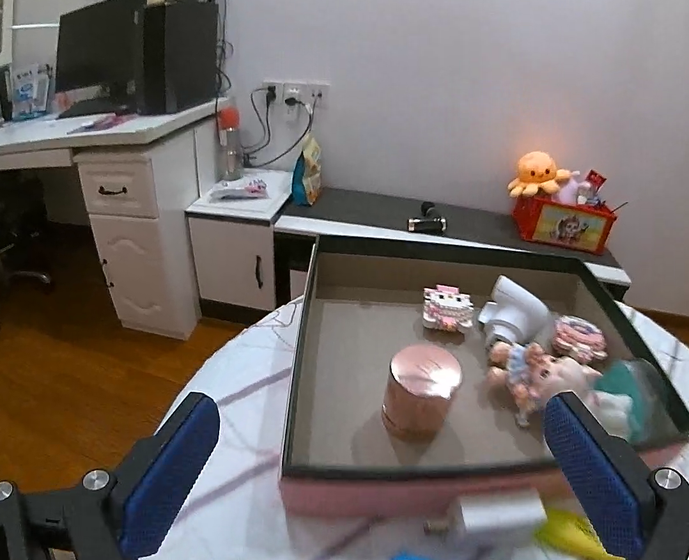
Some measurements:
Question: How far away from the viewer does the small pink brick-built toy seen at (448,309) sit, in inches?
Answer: Roughly 13 inches from the viewpoint.

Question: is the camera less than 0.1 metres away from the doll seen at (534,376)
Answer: no

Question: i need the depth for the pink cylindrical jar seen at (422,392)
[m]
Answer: 0.22 metres or so.

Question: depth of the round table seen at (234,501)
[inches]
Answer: Depth: 8 inches.

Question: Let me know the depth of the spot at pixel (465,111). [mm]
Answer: Close to 1218 millimetres.

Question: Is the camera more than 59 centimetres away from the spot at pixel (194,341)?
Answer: yes

